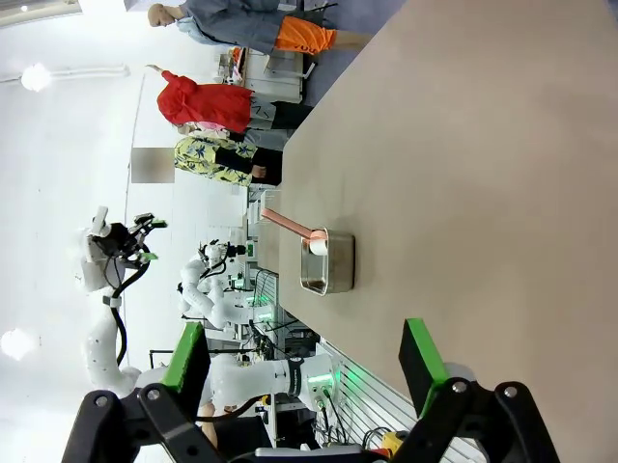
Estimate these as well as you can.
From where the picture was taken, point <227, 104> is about 9 feet away.
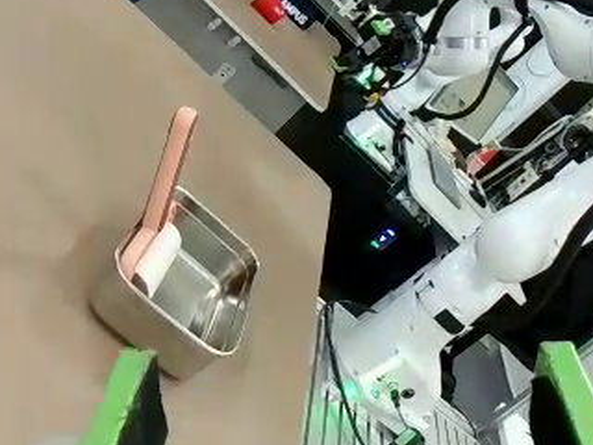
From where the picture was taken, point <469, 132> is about 10 feet away.
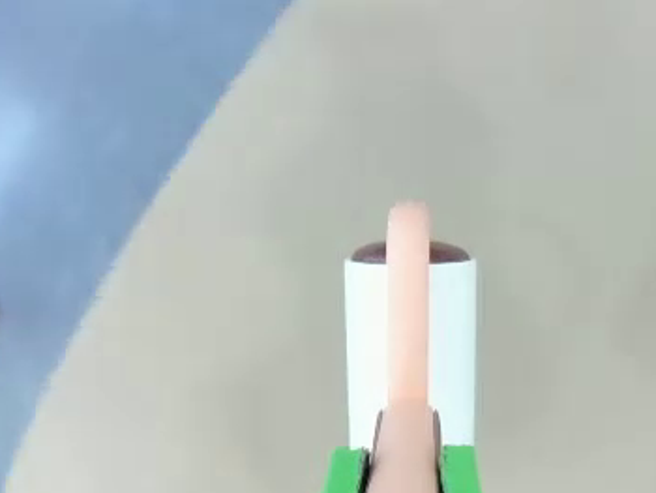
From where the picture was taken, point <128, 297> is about 2 feet away.
